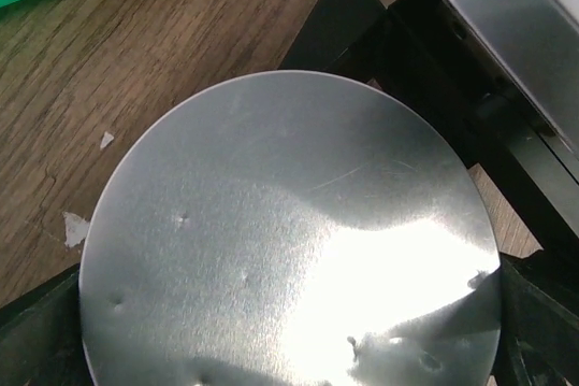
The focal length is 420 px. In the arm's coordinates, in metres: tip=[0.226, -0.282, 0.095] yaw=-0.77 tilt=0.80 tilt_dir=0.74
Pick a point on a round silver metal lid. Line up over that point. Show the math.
Round silver metal lid: at (290, 232)
Where the gripper would land: (293, 285)
Offset right in the picture ≈ -0.001 m
Offset up in the picture ≈ 0.010 m
Picture right, in the arm's axes = (cos(yaw), sin(yaw)) = (cos(-0.77), sin(-0.77)) = (0.718, -0.696)
Picture up, in the arm's axes = (-sin(yaw), cos(yaw)) = (0.696, 0.718)
Move = offset right × picture right + offset up × picture up = -0.001 × (0.718, -0.696) + 0.010 × (0.696, 0.718) = (0.006, 0.008) m
Target = tip + move = (0.226, -0.282) + (0.006, 0.008) = (0.232, -0.274) m
Length of the move = √(0.006² + 0.008²) = 0.010 m
Lined up before the move (within 0.02 m)? 0.010 < 0.02, so yes
